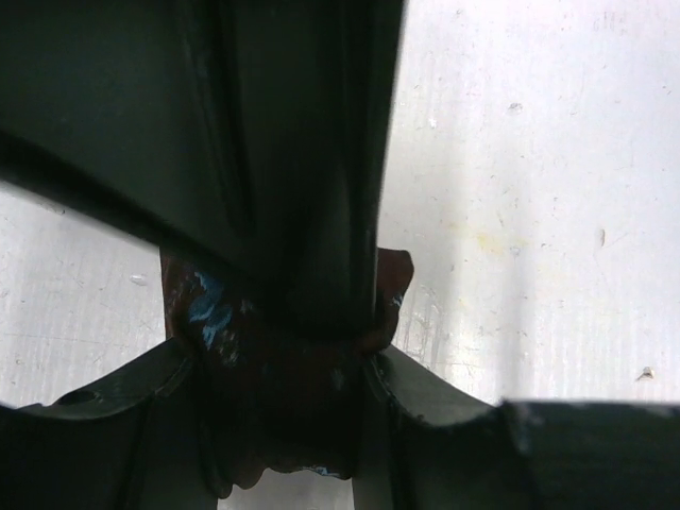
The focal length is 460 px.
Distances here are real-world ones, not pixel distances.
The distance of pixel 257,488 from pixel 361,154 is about 0.121 m.
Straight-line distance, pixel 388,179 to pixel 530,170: 0.054 m.
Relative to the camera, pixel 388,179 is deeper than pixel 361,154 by 0.094 m.
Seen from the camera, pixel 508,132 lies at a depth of 0.176 m.
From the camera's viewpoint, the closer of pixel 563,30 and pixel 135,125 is pixel 135,125.
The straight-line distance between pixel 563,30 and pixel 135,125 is 0.184 m.
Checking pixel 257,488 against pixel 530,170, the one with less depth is pixel 257,488.
